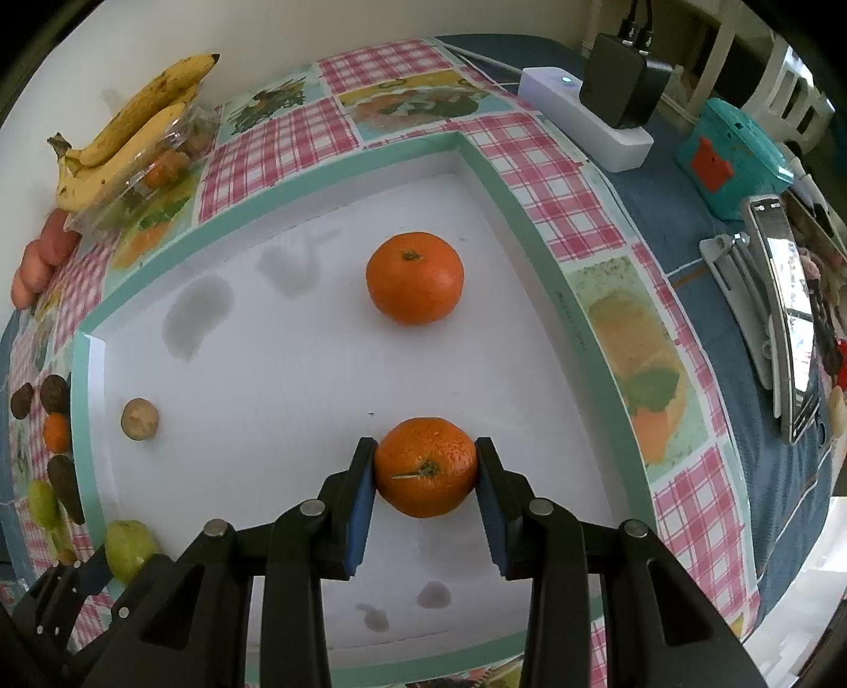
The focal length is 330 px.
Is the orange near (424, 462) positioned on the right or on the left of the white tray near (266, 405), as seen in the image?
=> right
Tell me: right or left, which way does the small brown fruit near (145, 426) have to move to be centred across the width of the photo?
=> right
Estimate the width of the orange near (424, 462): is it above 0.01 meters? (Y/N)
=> Y
